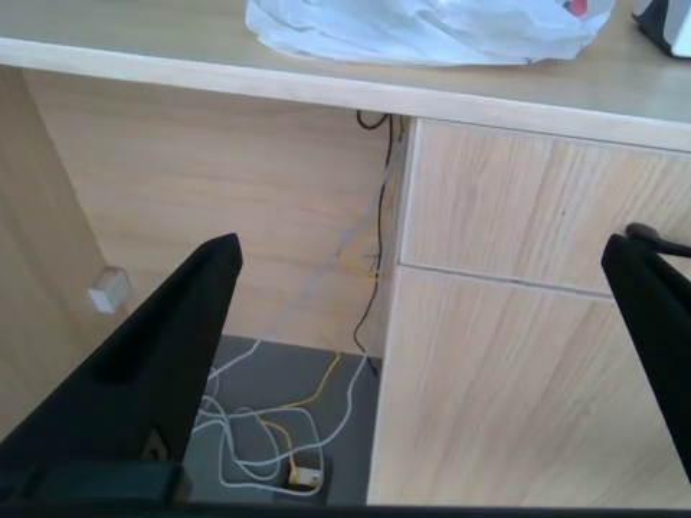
Could you work out the distance between the drawers at 579,216 and the point at 432,333? Use centimetres. Just the number.
=> 16.7
How far does the drawers at 579,216 lie from the point of view of this shot? Use centimetres. Just the number.
=> 30.7
Please tell me the depth of the point at 482,311 as seen from the camera. Use centimetres. Just the number.
=> 38.7
Along the viewing direction, how far away is the point at 432,333? Use centimetres. Just the number.
=> 41.9
quick q: the point at 426,176 under 43 centimetres from the cam?
=> yes
